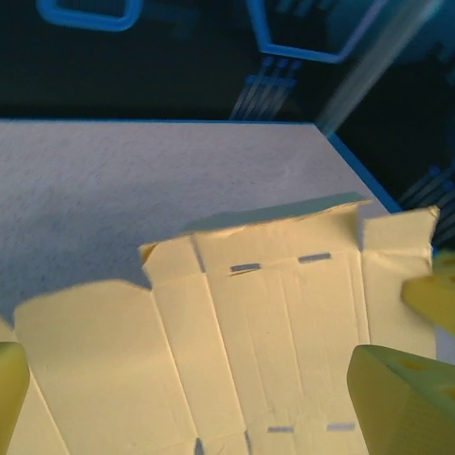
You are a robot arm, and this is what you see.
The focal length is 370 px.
How far is the creased sheet at pixel column 258, row 322 in front of your fingers, counting only the gripper's forward direction? Round it. Write numbers in words.
Answer:
Five inches
Would a move to the left bring the gripper in line with the creased sheet at pixel column 258, row 322?
Answer:
No
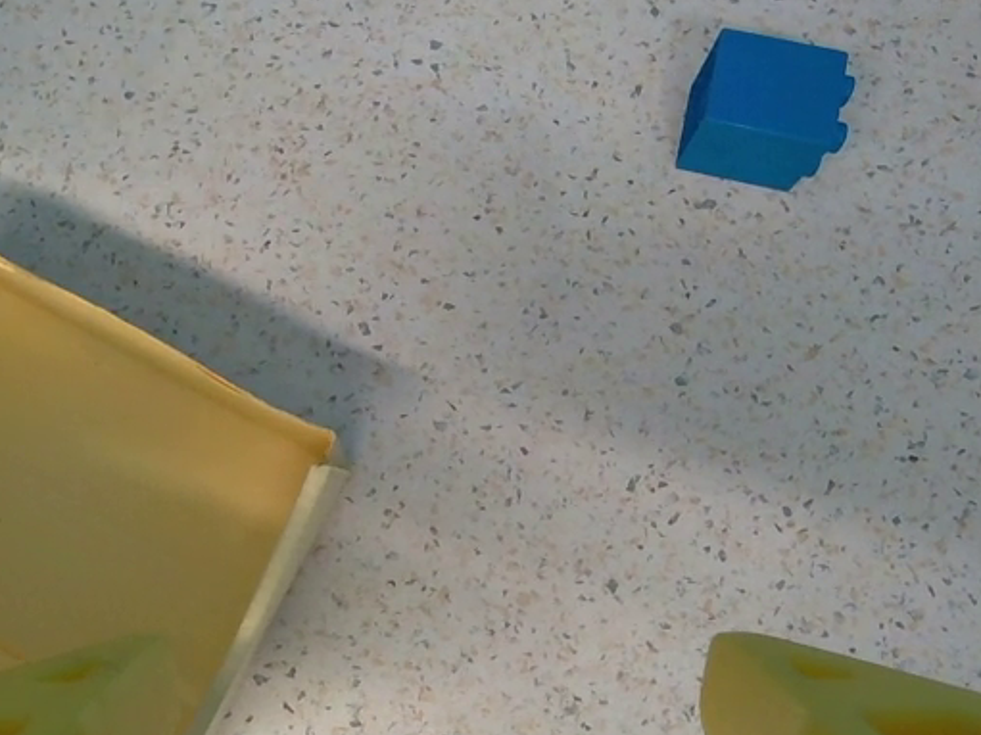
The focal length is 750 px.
How far is the small blue plastic cube in front of your fingers, counting only the gripper's forward direction? Round it. Write numbers in words.
Answer:
Seven inches
Would a move to the left bring the gripper in line with the small blue plastic cube?
Answer:
No
